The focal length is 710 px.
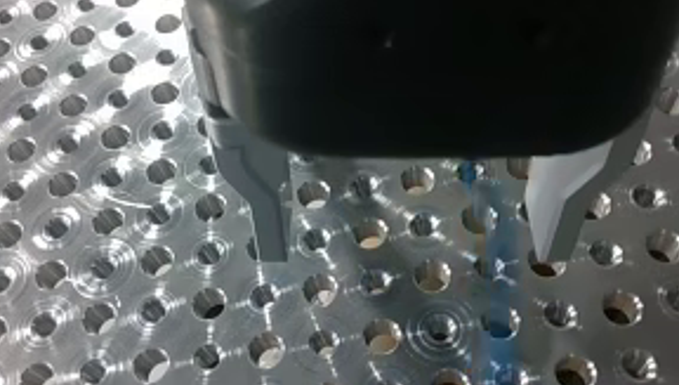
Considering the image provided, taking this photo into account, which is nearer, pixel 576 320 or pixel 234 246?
pixel 576 320

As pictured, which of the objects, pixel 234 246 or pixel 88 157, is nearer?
pixel 234 246

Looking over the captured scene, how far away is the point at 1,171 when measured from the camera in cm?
21.3

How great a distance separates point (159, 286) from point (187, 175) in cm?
3.4

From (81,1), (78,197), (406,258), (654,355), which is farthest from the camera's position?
(81,1)

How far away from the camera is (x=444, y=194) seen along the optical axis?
189 mm

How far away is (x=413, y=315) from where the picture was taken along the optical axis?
17.3 centimetres

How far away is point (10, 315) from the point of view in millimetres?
188

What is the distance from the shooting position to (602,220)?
179 millimetres

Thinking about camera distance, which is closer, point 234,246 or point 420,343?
point 420,343

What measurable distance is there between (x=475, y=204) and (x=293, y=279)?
51mm

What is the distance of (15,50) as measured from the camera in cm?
23.8

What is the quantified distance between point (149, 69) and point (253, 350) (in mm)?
100

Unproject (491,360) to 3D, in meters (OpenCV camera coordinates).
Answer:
(0.035, 0.039, 0.165)

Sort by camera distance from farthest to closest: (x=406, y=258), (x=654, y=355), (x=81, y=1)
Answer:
(x=81, y=1)
(x=406, y=258)
(x=654, y=355)

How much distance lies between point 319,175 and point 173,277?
4.7 cm

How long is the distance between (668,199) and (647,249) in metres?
0.015

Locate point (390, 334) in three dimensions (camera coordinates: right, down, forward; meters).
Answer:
(0.012, 0.035, 0.174)

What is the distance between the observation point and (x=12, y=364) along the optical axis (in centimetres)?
18.1

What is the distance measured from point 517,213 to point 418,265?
1.15 inches

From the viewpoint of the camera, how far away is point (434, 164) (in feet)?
0.634

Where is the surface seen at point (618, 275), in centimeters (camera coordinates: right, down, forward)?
(6.7, 2.0, 17.1)

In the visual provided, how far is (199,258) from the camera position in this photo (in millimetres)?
190
